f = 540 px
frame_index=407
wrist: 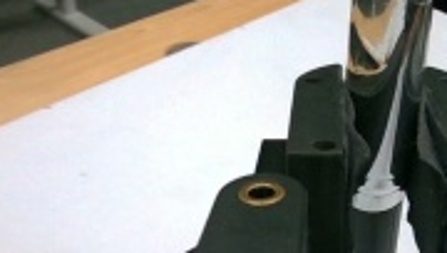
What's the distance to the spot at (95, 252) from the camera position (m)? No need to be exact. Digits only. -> 0.31
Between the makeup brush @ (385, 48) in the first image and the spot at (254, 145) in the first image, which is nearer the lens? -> makeup brush @ (385, 48) in the first image
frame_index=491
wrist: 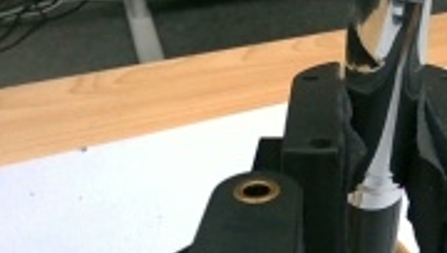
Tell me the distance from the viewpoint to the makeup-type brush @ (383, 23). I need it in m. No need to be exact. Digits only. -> 0.08
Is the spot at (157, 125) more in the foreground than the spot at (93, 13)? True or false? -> True
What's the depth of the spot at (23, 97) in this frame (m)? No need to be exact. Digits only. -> 0.38
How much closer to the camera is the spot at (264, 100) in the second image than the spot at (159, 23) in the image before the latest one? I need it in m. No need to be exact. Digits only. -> 0.20
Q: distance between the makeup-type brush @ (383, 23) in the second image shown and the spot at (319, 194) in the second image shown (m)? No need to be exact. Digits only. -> 0.03
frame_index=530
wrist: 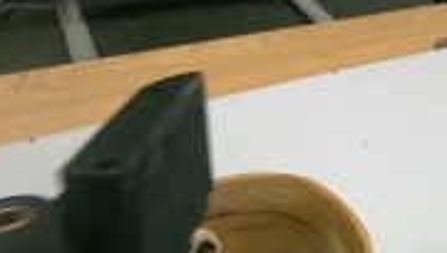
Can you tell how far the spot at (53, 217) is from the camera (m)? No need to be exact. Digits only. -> 0.08
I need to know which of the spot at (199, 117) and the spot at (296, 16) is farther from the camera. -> spot at (296, 16)
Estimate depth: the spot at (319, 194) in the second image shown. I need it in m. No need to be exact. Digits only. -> 0.08
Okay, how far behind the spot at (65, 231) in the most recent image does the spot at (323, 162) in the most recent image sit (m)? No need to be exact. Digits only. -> 0.24
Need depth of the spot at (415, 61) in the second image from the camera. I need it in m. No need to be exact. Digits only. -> 0.09
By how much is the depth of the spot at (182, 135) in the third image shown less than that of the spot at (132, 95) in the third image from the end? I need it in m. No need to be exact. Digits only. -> 0.34
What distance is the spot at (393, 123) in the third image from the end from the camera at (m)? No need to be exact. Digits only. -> 0.09
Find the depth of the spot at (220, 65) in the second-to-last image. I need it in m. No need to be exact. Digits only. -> 0.41
